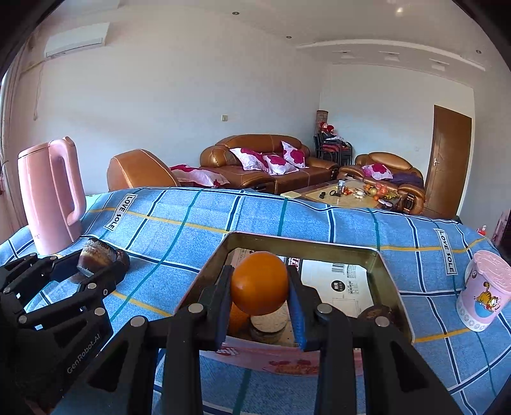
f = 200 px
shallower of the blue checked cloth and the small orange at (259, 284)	the small orange
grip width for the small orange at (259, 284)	3.1 centimetres
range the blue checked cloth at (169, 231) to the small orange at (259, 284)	25.1 centimetres
